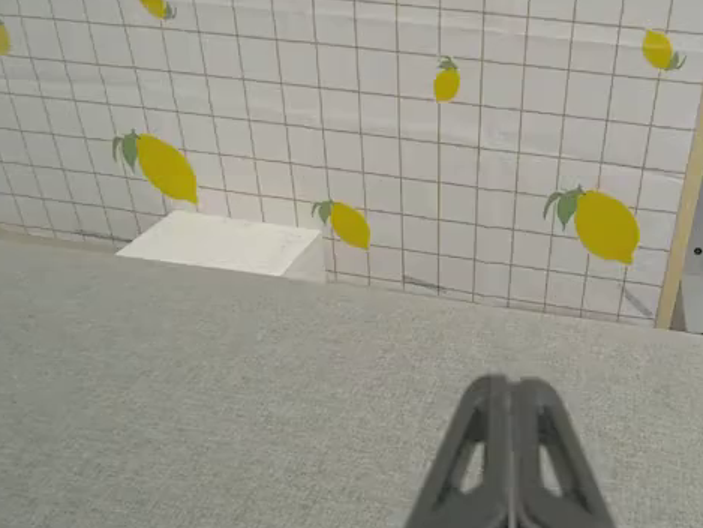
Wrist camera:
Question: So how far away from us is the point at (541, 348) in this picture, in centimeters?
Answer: Approx. 39.2 cm.

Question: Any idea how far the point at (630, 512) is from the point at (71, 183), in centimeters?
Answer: Approx. 103.6 cm.

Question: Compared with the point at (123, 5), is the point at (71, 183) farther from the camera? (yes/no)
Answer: Yes.

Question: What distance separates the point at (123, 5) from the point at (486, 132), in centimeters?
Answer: Approx. 47.1 cm.

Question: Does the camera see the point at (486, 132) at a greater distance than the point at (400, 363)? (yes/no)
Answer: Yes.

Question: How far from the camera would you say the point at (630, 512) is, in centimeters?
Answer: Approx. 27.6 cm.

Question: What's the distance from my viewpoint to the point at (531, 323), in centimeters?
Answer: Approx. 41.8 cm.

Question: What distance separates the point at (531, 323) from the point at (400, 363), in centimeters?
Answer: Approx. 8.9 cm.

